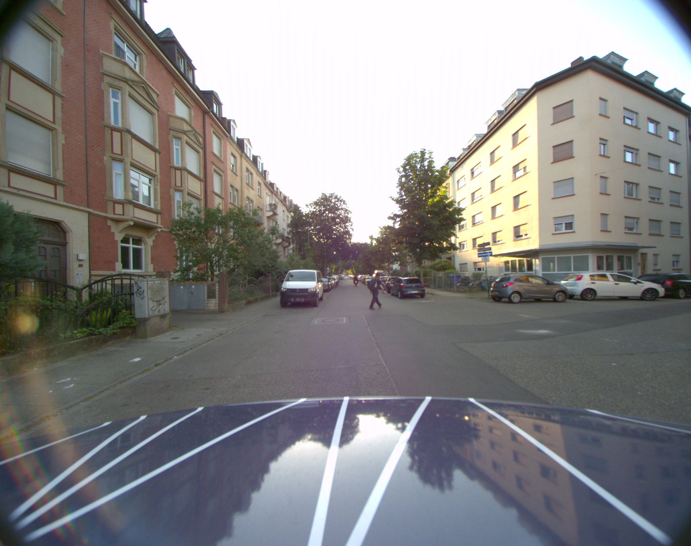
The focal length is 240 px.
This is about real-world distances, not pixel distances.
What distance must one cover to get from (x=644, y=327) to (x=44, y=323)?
588 inches

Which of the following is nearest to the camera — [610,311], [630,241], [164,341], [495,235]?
[164,341]

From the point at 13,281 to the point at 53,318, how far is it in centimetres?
88

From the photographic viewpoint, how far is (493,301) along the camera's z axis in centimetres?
1365

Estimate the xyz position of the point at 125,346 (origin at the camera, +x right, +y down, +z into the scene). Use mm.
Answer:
(-5293, 1704, 5807)

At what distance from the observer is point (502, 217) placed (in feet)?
79.3

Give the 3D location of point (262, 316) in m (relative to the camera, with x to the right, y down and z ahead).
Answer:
(-3.66, 1.76, 10.50)

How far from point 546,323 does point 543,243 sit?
1544 cm

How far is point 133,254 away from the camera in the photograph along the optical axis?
13.7 metres

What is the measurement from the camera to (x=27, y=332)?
4547 mm

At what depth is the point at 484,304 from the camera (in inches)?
513

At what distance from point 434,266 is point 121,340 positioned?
32.5m

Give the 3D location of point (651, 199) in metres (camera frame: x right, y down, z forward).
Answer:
(27.33, -6.80, 21.79)

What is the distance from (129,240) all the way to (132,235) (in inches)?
14.6

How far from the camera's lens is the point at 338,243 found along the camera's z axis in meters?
35.8

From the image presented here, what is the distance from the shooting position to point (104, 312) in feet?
18.8

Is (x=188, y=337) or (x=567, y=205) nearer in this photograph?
(x=188, y=337)

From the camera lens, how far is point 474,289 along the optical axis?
21.0 meters

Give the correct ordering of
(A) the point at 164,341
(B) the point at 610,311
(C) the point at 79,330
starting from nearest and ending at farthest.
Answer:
1. (C) the point at 79,330
2. (A) the point at 164,341
3. (B) the point at 610,311

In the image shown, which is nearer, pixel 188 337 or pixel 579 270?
pixel 188 337

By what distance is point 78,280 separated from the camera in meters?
10.2

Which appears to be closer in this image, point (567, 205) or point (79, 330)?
point (79, 330)

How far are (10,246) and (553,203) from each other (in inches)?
1049
